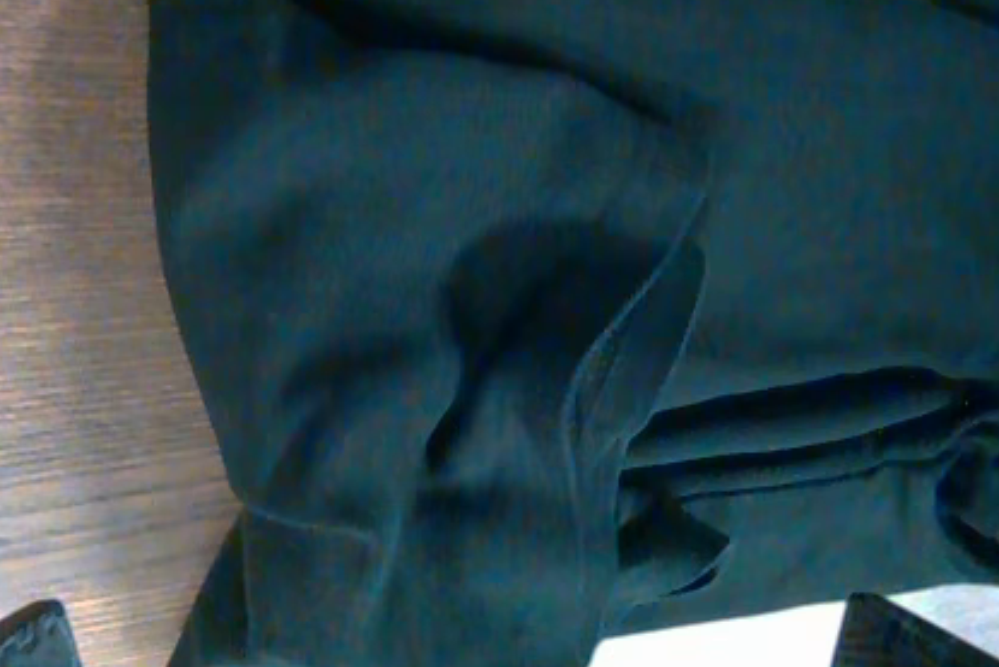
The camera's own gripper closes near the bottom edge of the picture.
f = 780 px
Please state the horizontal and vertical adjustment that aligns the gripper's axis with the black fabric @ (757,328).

right: 8.9cm, then down: 2.1cm

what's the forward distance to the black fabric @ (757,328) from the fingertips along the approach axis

14.4cm

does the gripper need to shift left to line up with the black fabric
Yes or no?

no

